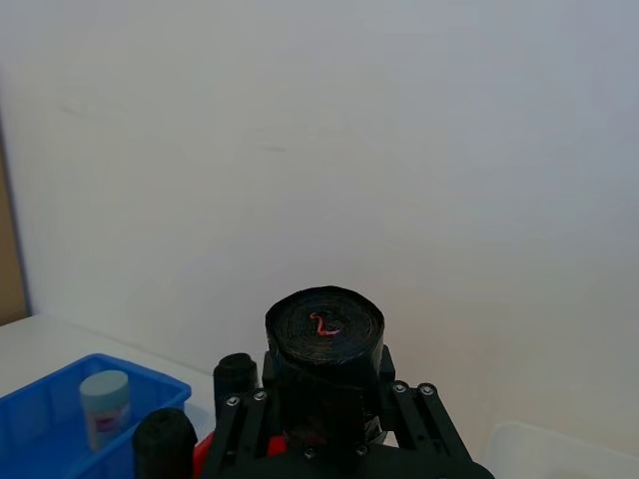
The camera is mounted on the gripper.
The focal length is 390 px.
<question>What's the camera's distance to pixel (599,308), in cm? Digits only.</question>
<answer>36.0</answer>
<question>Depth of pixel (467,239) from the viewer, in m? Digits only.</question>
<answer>0.401</answer>
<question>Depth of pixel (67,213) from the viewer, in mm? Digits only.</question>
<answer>687</answer>
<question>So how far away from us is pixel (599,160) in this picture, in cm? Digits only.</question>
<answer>33.8</answer>
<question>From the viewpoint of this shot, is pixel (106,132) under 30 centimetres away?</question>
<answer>no</answer>
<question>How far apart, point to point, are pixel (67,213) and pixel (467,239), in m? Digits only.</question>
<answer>0.662</answer>
